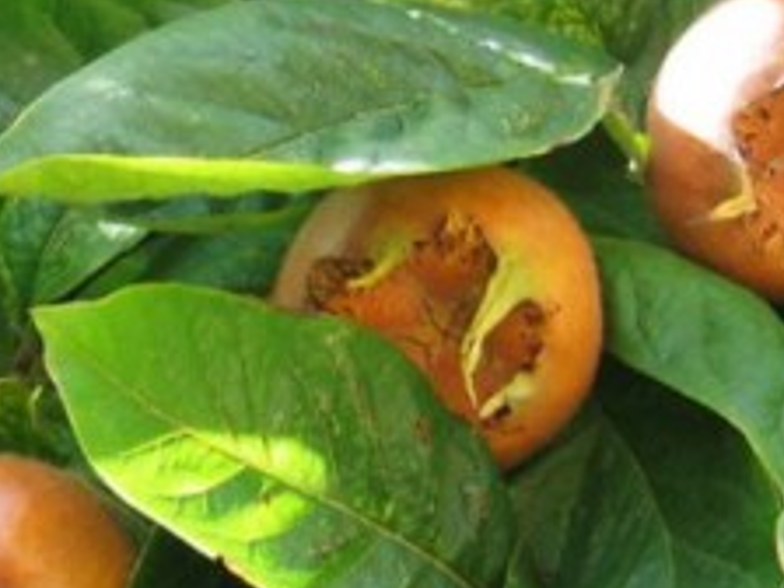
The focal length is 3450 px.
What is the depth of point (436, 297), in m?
0.42
